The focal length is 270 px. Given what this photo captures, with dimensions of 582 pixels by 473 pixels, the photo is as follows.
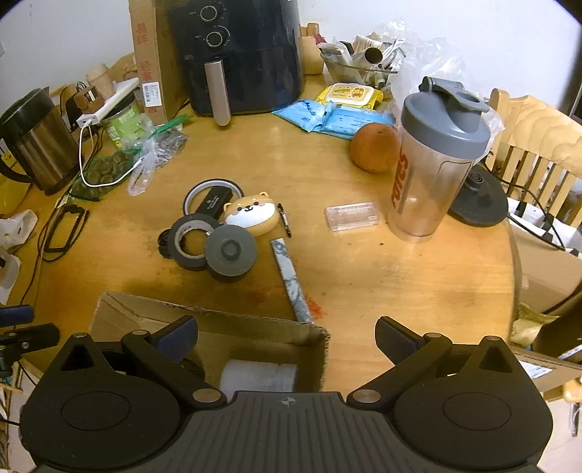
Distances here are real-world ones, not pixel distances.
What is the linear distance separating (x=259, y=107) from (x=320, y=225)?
0.322 metres

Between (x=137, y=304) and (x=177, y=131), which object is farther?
(x=177, y=131)

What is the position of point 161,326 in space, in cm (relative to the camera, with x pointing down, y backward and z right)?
(8.7, -29.1, -14.9)

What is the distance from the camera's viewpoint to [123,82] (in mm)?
447

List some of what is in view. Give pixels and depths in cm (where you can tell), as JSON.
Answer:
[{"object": "black air fryer", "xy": [236, 55], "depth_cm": 40.1}, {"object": "clear plastic case", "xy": [351, 217]}, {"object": "wooden chair", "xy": [538, 146]}, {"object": "marbled stick", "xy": [291, 280], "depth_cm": 30.6}, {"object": "grey-lidded black round", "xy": [231, 253], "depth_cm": 28.9}, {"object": "jar", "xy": [258, 375], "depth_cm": 21.2}]

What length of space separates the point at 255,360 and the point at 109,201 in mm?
405

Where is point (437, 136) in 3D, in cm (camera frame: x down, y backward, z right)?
(-9.8, -19.1, 12.7)

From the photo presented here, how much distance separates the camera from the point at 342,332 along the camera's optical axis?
0.280 meters

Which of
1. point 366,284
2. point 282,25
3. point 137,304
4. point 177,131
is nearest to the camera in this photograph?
point 137,304

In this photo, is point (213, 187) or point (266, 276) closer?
point (266, 276)

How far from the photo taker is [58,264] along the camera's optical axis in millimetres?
368

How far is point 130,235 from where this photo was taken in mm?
382

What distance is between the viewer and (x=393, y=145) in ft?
1.167

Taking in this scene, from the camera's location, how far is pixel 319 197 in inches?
15.09

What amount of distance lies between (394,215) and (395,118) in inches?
8.78

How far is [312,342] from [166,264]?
0.224 metres

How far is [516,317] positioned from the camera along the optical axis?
26.9 cm

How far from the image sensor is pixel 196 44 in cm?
37.9
